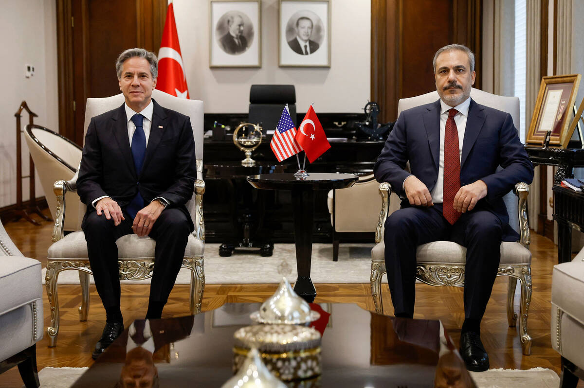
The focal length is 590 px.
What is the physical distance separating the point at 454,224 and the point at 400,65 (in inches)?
203

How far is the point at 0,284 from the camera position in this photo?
1709mm

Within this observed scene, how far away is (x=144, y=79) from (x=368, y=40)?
5.00m

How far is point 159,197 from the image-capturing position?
2.40 metres

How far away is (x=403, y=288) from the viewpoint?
7.20ft

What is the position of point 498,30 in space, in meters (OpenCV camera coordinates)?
(2.19, -1.73, 6.21)

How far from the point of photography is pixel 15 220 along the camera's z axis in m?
6.11

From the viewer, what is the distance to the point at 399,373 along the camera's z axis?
4.00 feet

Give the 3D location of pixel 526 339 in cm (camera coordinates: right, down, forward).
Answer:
(90, 56, 225)

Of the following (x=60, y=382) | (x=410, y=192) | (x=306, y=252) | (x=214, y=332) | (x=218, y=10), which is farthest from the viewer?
(x=218, y=10)

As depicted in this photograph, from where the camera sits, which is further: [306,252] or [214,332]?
[306,252]

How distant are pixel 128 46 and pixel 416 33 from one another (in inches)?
139

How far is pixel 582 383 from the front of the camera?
1980 millimetres

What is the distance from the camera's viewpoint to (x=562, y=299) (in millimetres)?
1749

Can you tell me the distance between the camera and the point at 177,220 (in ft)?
7.55

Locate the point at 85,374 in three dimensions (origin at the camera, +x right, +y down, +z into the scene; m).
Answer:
(-0.43, 0.37, 1.21)

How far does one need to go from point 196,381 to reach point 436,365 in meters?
0.51

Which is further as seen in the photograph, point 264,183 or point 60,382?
point 264,183

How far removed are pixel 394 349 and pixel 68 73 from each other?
22.6ft

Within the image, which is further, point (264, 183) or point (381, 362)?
point (264, 183)

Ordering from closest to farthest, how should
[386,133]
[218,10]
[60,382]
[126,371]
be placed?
[126,371], [60,382], [386,133], [218,10]

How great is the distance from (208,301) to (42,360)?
3.33 feet

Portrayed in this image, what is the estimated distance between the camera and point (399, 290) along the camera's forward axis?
2186 mm
